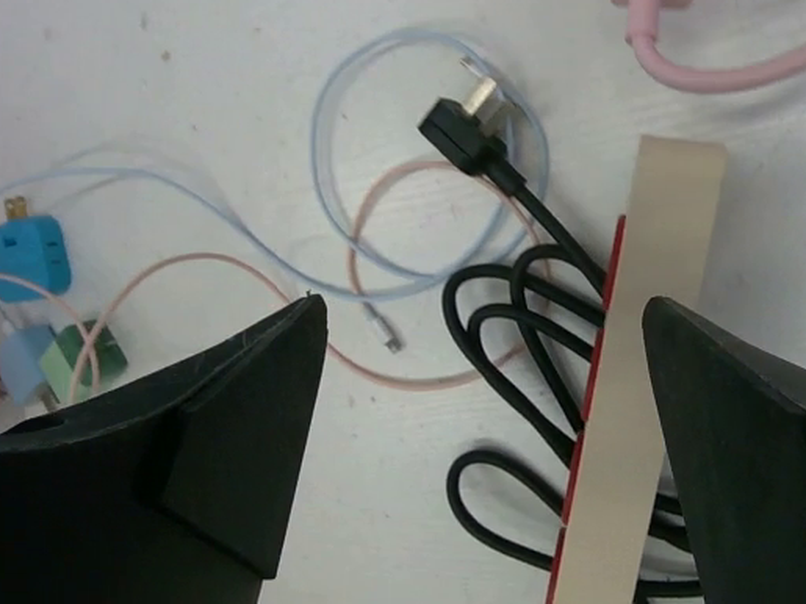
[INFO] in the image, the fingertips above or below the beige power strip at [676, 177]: below
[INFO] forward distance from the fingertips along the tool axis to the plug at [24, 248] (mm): 178
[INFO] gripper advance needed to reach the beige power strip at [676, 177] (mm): 63
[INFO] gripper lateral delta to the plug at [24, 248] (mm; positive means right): -317
